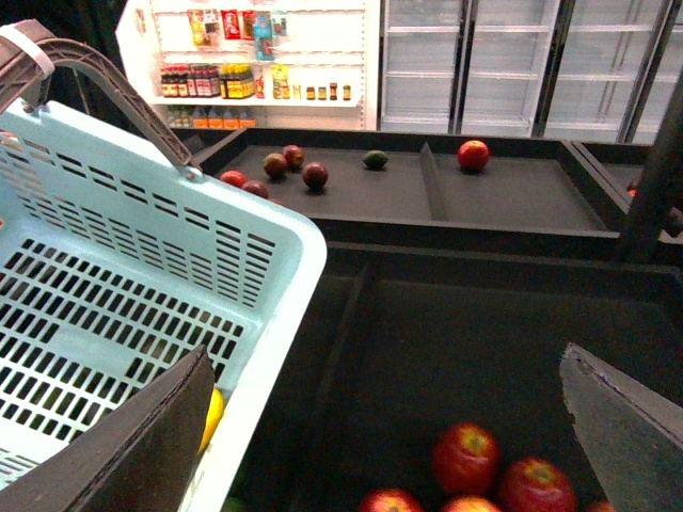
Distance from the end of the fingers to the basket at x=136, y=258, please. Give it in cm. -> approx. 43.5cm
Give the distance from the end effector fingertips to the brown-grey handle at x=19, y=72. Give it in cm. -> approx. 25.9cm
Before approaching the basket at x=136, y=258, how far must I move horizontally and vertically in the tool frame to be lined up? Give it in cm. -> left 23.6cm and down 16.1cm
